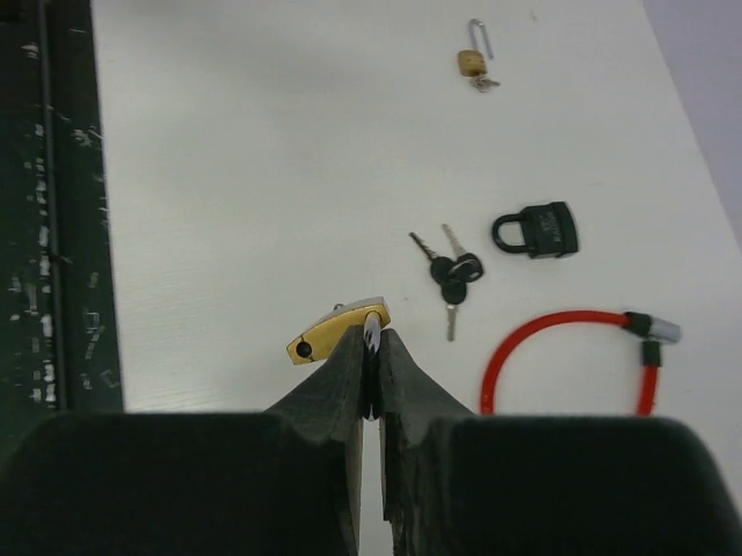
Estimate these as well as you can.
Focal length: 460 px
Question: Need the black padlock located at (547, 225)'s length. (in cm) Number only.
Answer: 8.5

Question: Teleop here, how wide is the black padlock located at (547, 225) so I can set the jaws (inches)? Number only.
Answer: 2.1

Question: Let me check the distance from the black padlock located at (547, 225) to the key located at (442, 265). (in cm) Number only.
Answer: 12.1

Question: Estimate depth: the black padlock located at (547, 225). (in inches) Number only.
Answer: 17.8

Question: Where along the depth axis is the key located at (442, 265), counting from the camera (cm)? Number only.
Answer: 42.3

